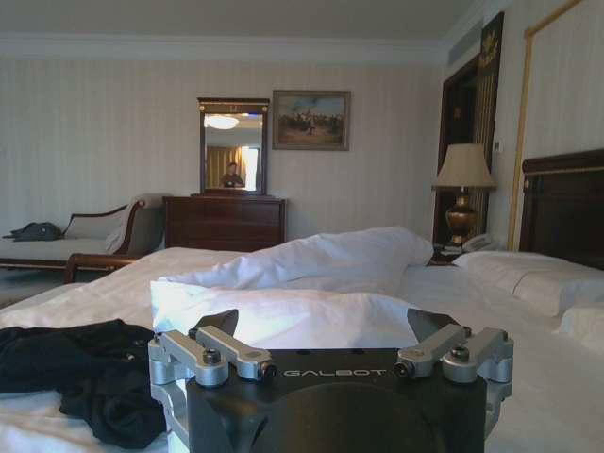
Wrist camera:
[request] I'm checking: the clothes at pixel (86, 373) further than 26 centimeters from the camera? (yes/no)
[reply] yes
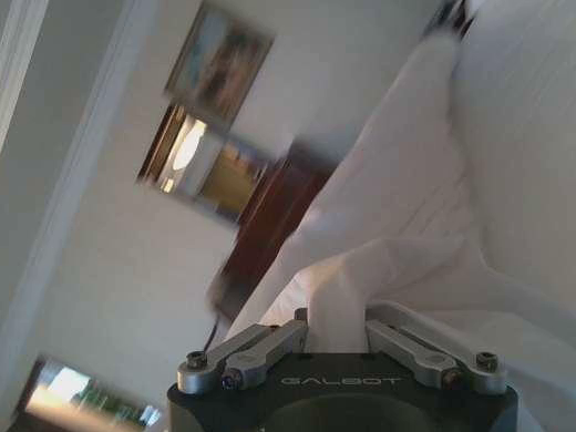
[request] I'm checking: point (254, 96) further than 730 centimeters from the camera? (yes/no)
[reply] no
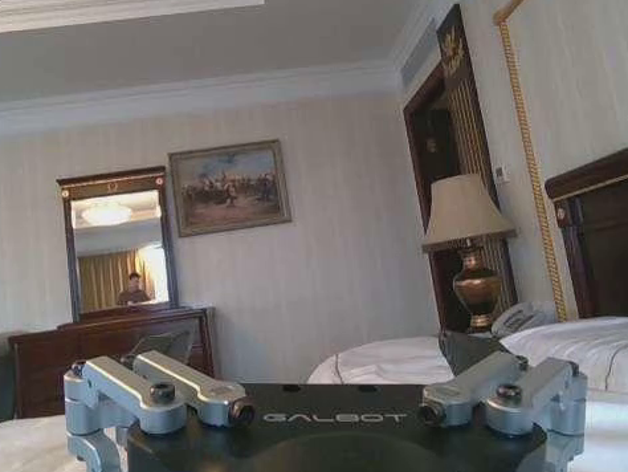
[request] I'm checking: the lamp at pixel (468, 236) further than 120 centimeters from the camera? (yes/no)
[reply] yes
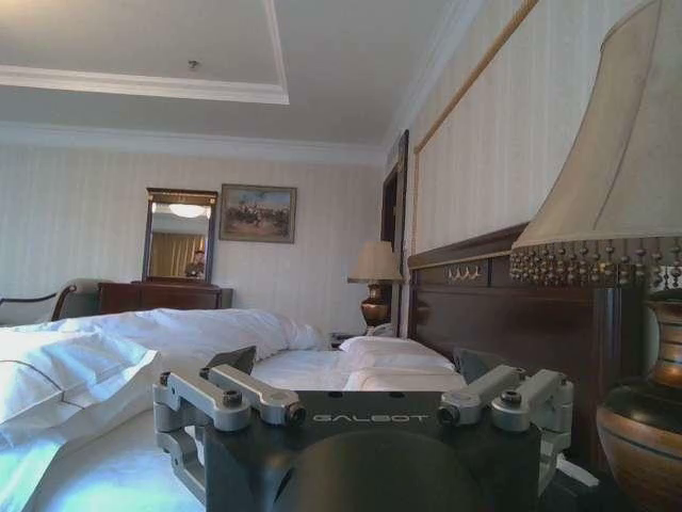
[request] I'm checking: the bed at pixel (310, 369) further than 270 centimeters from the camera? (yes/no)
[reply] no
